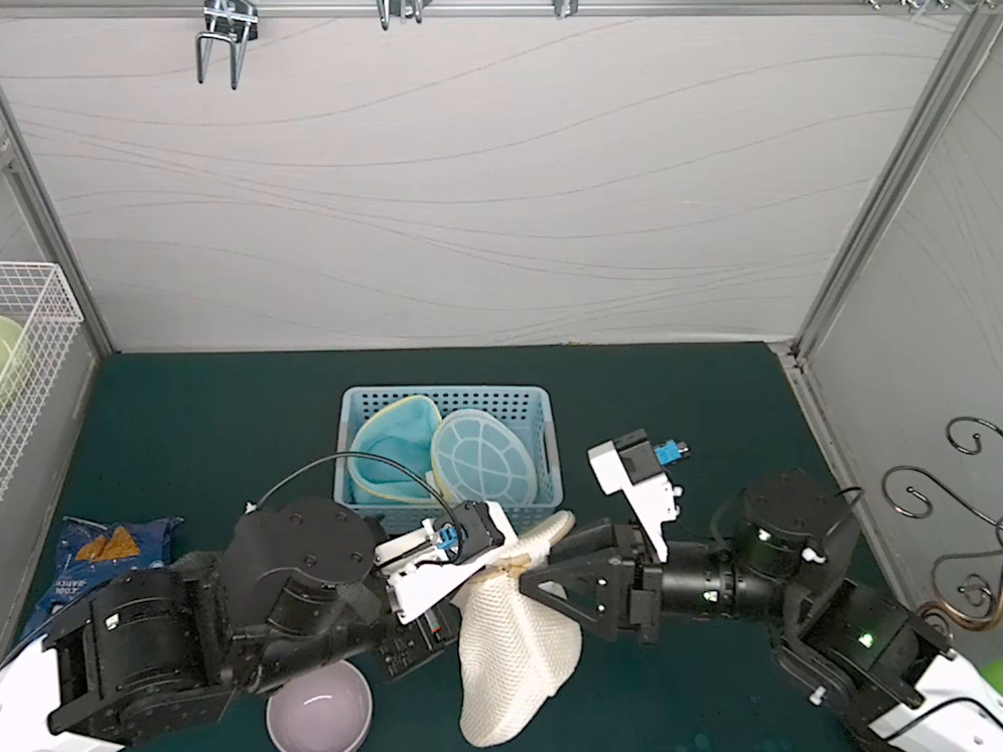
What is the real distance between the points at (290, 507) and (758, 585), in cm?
33.1
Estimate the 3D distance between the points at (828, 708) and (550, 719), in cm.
21.0
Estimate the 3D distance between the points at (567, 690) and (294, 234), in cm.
78.0
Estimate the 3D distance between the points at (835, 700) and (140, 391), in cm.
105.3
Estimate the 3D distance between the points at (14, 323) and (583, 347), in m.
0.867
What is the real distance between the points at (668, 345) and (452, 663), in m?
0.959
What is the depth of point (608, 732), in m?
0.839
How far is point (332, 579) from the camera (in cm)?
38.2
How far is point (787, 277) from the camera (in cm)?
116.4
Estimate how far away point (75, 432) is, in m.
1.125
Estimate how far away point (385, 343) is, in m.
1.283
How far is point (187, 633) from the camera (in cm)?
40.3
